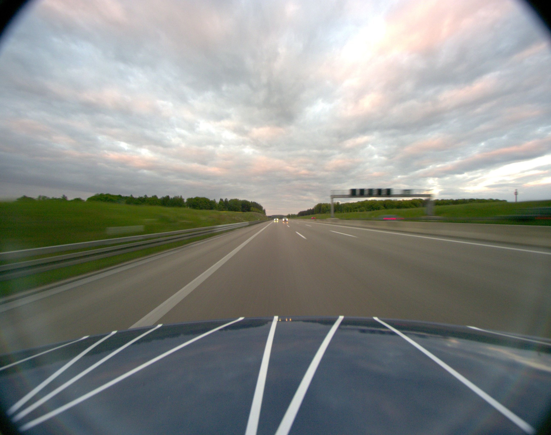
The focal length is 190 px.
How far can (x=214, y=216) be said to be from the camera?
33.8 m

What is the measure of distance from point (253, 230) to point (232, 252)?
1537 centimetres

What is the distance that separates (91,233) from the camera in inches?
413

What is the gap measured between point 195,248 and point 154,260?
3.18 metres

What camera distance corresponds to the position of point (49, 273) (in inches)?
179

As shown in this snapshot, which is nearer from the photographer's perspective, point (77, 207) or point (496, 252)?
point (496, 252)

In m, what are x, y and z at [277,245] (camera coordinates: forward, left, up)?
(11.20, -0.04, -1.51)

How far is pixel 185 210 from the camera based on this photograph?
89.3 feet

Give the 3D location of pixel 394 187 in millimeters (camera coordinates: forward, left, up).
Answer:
(38961, -23797, 6501)

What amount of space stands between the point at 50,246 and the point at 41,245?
0.32m

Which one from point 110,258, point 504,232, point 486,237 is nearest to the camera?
point 110,258

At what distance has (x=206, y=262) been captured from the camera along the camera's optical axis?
7.42 meters

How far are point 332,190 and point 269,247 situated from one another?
32.6m

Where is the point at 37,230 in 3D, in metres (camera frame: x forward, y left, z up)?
(8.33, 10.31, -0.49)

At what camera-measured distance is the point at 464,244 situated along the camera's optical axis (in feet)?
31.2

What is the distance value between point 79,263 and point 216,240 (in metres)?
9.69

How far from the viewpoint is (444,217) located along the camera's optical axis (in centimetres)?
3310

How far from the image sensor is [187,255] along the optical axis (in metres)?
9.00

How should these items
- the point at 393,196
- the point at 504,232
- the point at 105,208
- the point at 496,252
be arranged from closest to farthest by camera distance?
the point at 496,252
the point at 504,232
the point at 105,208
the point at 393,196

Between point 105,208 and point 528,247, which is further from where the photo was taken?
point 105,208

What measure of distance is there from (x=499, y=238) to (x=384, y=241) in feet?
15.4

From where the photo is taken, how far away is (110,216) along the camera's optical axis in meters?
12.6
